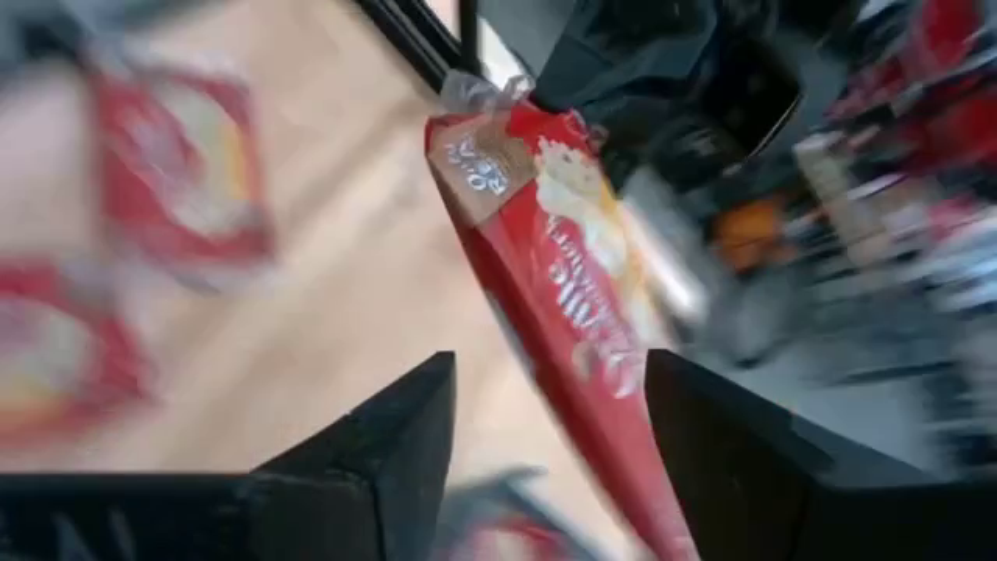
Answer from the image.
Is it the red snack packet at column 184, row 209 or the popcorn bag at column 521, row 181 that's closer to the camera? The popcorn bag.
